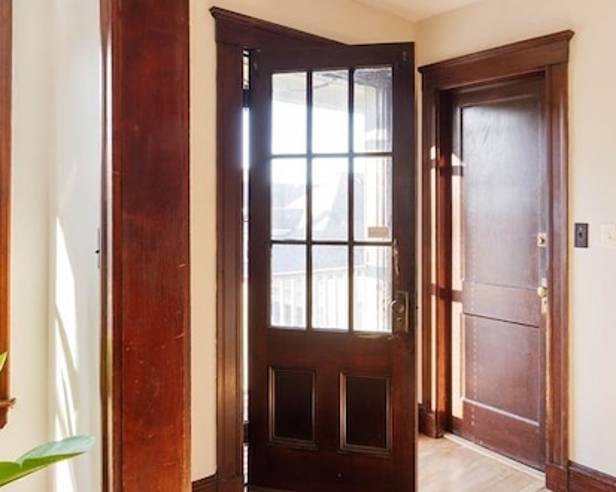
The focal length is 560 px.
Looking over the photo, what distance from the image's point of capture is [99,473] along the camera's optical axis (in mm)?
1613

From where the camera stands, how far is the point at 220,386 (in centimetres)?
264

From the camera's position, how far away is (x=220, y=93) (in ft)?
8.43

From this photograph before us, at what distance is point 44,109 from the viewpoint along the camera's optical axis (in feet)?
6.92

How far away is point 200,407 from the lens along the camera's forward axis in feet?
8.55

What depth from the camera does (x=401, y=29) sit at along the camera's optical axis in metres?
3.34

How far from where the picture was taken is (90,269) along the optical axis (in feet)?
5.51

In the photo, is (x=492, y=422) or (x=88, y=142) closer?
(x=88, y=142)

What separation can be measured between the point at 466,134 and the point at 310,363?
162 centimetres

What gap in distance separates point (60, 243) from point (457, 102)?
233cm

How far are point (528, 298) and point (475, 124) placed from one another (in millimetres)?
1045

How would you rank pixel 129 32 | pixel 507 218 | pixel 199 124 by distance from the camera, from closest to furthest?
pixel 129 32, pixel 199 124, pixel 507 218

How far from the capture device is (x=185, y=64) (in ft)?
5.01

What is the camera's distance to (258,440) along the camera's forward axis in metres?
2.77

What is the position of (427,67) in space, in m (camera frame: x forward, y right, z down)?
(3.29, 0.72, -1.08)

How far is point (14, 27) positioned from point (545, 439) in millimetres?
2993

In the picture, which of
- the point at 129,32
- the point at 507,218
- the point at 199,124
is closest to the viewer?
the point at 129,32

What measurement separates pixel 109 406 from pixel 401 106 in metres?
1.68

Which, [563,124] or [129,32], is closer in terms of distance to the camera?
[129,32]

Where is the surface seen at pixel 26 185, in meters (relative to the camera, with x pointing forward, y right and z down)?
(2.11, -1.01, -0.22)

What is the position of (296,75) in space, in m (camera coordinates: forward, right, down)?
(2.63, -0.05, -0.81)

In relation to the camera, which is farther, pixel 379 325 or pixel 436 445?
pixel 436 445

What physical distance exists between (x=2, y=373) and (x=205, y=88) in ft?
4.50
